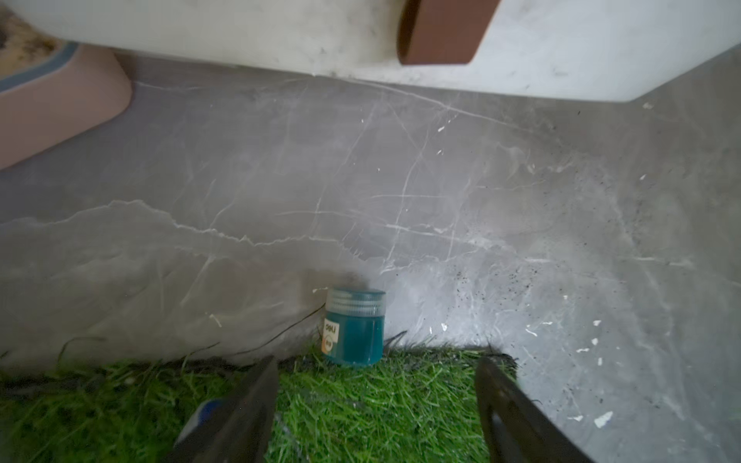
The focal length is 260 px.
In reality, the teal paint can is 3.2 centimeters wide.
